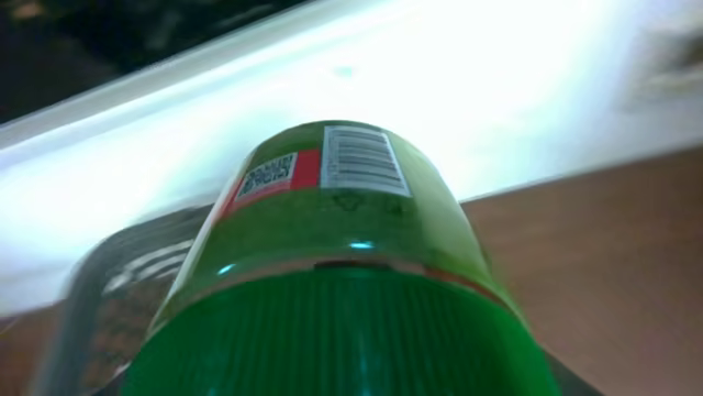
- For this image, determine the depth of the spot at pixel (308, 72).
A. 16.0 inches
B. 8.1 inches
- A
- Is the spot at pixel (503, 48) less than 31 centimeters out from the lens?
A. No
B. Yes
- A
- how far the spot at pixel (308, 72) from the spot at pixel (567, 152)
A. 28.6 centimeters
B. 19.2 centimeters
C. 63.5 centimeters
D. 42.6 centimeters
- D
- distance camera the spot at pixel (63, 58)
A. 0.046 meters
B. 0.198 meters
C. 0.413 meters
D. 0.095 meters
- C
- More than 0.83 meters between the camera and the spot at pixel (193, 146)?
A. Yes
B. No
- B
